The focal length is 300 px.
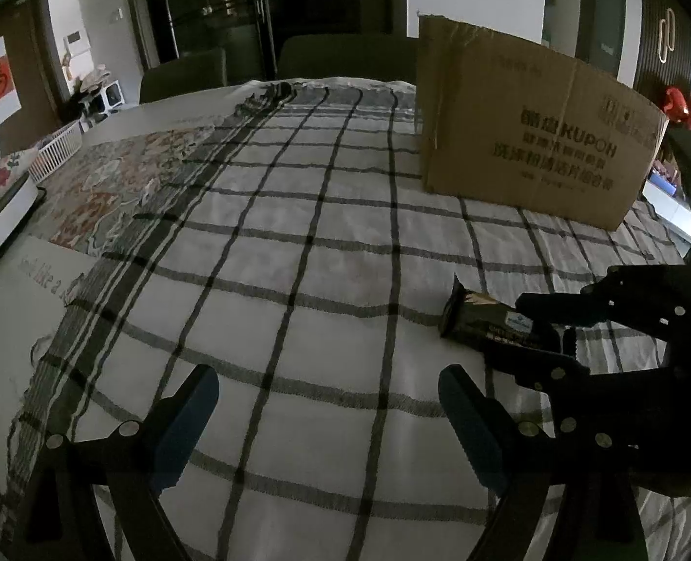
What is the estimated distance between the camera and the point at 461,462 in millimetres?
115

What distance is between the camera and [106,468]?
46mm

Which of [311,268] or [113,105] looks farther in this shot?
[113,105]

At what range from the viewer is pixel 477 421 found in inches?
3.04

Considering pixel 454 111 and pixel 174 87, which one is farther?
pixel 174 87

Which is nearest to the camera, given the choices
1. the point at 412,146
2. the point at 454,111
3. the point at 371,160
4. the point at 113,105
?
the point at 454,111

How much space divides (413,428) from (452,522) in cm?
5.3

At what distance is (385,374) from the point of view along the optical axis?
146mm

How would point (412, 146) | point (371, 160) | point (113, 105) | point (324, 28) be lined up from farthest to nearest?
point (113, 105)
point (324, 28)
point (412, 146)
point (371, 160)

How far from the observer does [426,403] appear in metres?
0.14

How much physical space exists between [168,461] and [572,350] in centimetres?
20.3

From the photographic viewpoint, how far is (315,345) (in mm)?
158

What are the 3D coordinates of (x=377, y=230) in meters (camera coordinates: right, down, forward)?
(0.023, -0.037, 0.216)

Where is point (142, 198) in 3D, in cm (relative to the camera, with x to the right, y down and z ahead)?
(-22.3, -9.2, 26.8)

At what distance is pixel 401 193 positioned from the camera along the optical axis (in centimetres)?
24.7

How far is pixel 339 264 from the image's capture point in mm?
195

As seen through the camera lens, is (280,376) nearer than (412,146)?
Yes

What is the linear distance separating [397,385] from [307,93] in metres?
0.52

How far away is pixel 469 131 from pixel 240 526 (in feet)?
0.92

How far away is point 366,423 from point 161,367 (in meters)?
0.12

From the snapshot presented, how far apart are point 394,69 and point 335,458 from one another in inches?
28.21

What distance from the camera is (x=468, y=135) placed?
195mm

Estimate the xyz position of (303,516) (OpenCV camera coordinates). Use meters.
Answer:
(-0.017, 0.104, 0.101)
